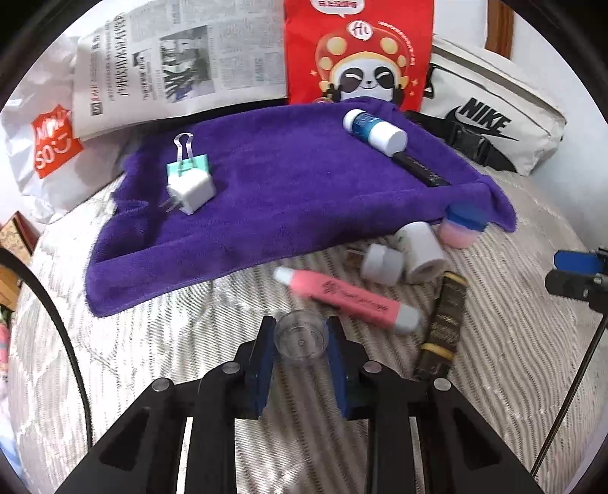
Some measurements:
If a loop walks image rows from top to bottom, which of the pink tube located at (350, 300) or the mint binder clip does it hit first?
[A] the mint binder clip
[B] the pink tube
[A] the mint binder clip
If a cord tied at the lens exactly reached the white cylinder located at (422, 251), would it be too short for the blue-and-white bottle located at (374, 127)?
[A] no
[B] yes
[B] yes
To guide a person at the camera from the brown tube located at (445, 323) to the pink tube located at (350, 300), do I say go right or left?
[A] right
[B] left
[B] left
In top-left-origin pixel coordinates, would checking whether the y of the blue-and-white bottle located at (374, 127) is below the y of the blue-capped pink jar numerically return true?
[A] yes
[B] no
[A] yes
Were the wrist camera rolled upside down about its lens axis, would the white cylinder located at (422, 251) show up to the right or left of the mint binder clip?
[A] left
[B] right
[A] left
If only the right half of the picture were kept, would the mint binder clip be cropped out?
[A] no
[B] yes
[B] yes
